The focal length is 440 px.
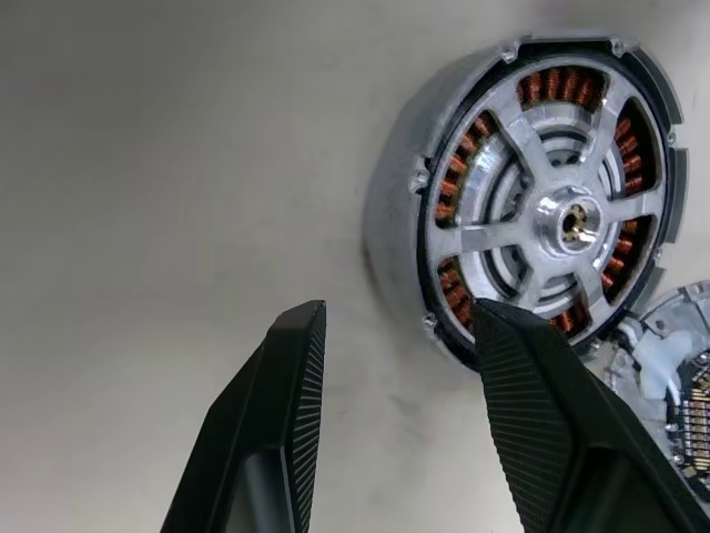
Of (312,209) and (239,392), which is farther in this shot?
(312,209)

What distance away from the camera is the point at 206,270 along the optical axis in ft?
0.362

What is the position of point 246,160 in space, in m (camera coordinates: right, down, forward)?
(-0.026, -0.026, 0.109)

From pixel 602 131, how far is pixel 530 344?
0.281 feet

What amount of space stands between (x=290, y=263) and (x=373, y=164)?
0.035 meters

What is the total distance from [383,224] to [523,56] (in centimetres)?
5.9

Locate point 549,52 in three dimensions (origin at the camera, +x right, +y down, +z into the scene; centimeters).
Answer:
(5.4, -5.8, 11.8)

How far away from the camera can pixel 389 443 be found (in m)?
0.142

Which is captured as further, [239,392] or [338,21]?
[338,21]

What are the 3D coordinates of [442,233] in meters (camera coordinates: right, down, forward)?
(0.025, -0.009, 0.117)

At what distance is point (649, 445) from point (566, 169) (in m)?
0.086

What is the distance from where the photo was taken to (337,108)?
0.115 metres

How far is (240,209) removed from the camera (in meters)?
0.111

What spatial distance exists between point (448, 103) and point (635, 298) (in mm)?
102

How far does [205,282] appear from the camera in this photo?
11.1 centimetres

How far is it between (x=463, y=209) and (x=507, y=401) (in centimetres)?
5.7

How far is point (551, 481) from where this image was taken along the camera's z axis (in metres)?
0.062

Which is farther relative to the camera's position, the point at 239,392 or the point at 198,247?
the point at 198,247

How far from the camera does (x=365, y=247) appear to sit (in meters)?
0.126

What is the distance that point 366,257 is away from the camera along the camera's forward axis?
5.00 inches

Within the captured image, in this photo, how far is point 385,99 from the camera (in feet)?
0.388
